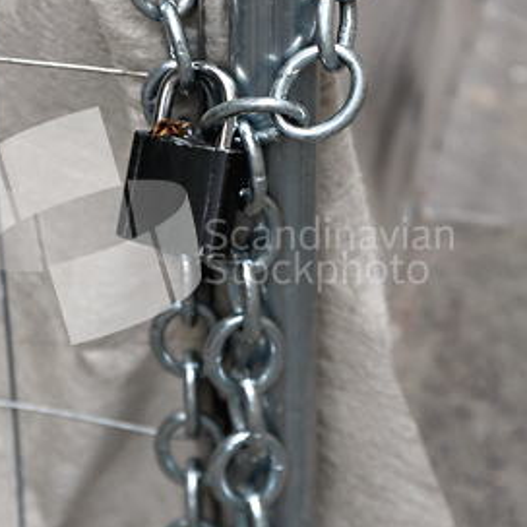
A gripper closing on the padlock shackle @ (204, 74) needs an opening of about 1.4 inches.
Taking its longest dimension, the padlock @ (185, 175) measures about 3.3 inches.
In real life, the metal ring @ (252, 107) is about 1.7 inches long.
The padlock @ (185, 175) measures 2.0 inches across.
